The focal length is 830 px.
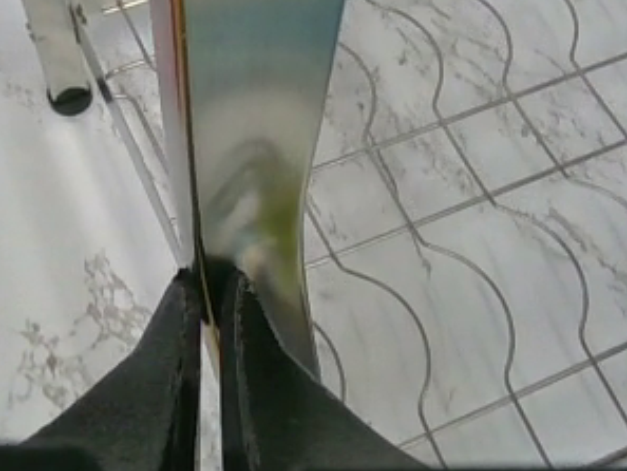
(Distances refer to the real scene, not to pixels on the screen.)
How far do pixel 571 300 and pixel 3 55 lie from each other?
0.32 metres

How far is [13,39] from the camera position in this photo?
435 mm

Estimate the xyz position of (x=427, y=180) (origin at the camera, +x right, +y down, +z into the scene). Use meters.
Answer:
(0.057, -0.028, 0.428)

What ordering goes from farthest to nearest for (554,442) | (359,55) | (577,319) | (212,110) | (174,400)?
(359,55)
(577,319)
(554,442)
(212,110)
(174,400)

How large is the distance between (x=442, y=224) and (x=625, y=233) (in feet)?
0.30

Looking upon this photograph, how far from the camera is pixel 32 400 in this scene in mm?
362

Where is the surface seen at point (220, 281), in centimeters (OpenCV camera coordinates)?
(-1.6, 0.8, 13.7)

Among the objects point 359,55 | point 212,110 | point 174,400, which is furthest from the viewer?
point 359,55

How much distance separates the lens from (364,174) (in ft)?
1.40

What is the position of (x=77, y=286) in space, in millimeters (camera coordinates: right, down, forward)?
(-113, 24, 385)

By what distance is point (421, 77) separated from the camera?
1.487 ft

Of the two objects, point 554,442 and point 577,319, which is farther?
point 577,319

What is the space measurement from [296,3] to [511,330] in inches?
12.66

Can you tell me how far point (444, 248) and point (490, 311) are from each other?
0.04 metres

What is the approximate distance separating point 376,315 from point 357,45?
0.15m

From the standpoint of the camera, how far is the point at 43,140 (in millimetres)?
413

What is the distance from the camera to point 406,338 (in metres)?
0.39

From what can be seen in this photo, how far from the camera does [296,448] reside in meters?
0.08

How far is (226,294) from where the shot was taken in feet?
0.43

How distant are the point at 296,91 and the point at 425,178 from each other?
319 millimetres

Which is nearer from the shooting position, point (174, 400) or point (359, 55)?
point (174, 400)

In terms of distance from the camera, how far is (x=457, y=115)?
0.45m

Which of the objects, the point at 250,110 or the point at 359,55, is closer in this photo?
the point at 250,110
